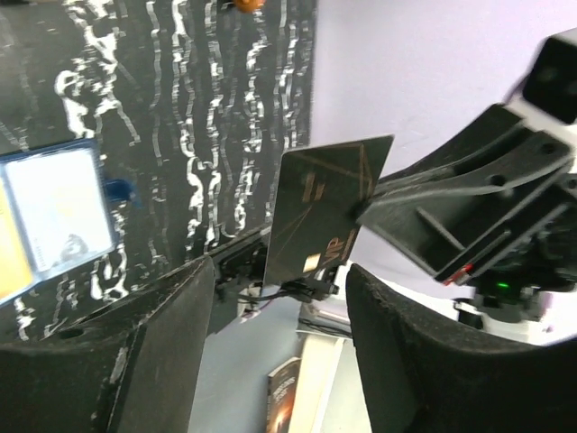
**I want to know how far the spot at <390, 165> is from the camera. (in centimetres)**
About 74 cm.

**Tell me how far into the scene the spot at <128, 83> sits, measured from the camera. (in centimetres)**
About 33 cm.

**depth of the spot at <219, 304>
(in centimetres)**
About 53 cm.

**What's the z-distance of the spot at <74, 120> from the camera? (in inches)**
About 11 in.

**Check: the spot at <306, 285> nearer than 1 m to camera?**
Yes.

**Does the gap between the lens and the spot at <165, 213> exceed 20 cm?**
Yes.

